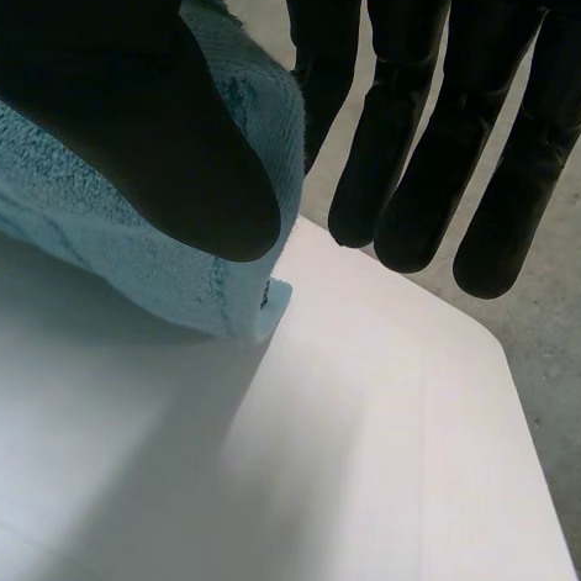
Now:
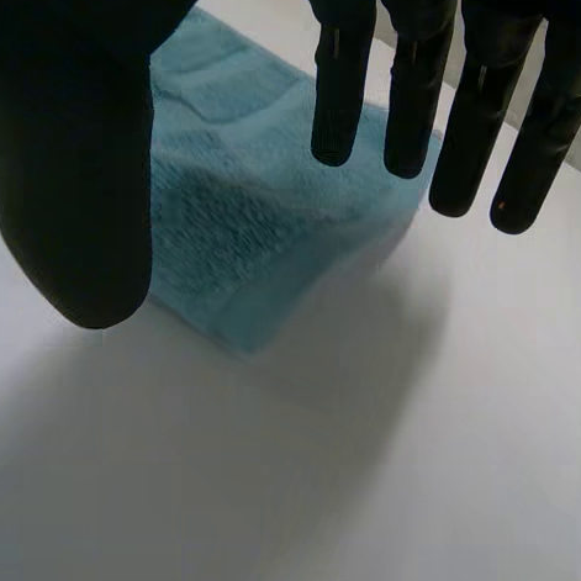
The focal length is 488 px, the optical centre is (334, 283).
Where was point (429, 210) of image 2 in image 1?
[289, 376]
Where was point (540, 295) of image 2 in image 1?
[385, 446]
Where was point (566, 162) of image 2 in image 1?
[435, 294]
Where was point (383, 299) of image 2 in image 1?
[231, 480]
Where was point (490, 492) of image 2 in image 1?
out of view
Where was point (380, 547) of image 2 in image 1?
out of view
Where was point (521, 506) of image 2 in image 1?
out of view
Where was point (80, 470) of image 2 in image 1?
out of view
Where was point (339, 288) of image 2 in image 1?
[191, 476]
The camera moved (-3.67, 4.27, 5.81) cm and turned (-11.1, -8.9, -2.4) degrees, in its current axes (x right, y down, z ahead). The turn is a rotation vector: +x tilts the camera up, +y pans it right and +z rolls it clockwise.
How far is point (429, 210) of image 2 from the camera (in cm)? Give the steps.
Same point in image 1: (289, 376)
Lens distortion: small
Corrected for the turn = (289, 376) rotated by (11.1, 8.9, 2.4) degrees = (363, 280)
Shift in y = 280 - 210 = 70 px
Pixels from centre = 280 - 283 = -3 px
Depth = (focal length × move down - pixels from centre × move ahead) / shift = (488 × 4.27 - (-3) × 5.81) / 70 = (2083.76 - (-17.43)) / 70 = 2101.19 / 70 = 30.0 cm
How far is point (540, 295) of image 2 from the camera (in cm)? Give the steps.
Same point in image 1: (385, 446)
Lens distortion: small
Corrected for the turn = (385, 446) rotated by (11.1, 8.9, 2.4) degrees = (455, 352)
Shift in x = 455 - 540 = -85 px
Pixels from centre = 455 - 334 = 121 px
Depth = (focal length × move right - pixels from centre × move ahead) / shift = (488 × (-3.67) - 121 × 5.81) / (-85) = (-1790.96 - 703.01) / (-85) = -2493.97 / (-85) = 29.3 cm
